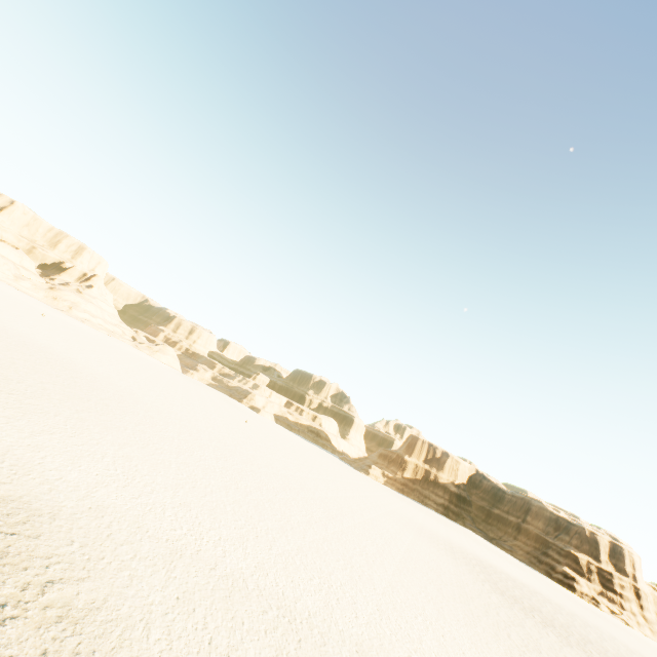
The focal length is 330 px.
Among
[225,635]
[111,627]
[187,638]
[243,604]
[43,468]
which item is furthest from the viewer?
[43,468]

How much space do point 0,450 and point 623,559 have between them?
9744 centimetres

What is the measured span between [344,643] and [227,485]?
10.1 metres

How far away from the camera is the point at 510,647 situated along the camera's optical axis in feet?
51.7

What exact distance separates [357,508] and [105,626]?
28555 mm

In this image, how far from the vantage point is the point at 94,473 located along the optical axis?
11000 mm

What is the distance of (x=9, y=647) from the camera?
4719mm

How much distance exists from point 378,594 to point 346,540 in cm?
547

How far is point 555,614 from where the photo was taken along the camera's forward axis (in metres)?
31.3

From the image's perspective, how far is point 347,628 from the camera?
32.3 ft

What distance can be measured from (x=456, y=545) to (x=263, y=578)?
42594 millimetres

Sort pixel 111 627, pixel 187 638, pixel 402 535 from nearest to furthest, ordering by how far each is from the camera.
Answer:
pixel 111 627
pixel 187 638
pixel 402 535

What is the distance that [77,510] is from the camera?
28.2 ft

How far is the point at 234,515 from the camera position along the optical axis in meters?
13.8

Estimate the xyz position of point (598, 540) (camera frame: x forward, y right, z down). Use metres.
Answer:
(66.88, 55.07, 43.16)

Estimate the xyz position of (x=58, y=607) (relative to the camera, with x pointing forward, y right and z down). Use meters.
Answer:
(5.70, -4.69, 4.84)

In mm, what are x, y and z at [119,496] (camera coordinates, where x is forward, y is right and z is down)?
(10414, -6623, 5321)

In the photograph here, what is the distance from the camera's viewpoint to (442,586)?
65.5ft

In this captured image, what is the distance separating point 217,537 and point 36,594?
240 inches

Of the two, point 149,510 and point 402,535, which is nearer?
point 149,510

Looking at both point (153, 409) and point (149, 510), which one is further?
point (153, 409)

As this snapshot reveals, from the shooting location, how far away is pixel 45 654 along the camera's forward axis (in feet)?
16.0
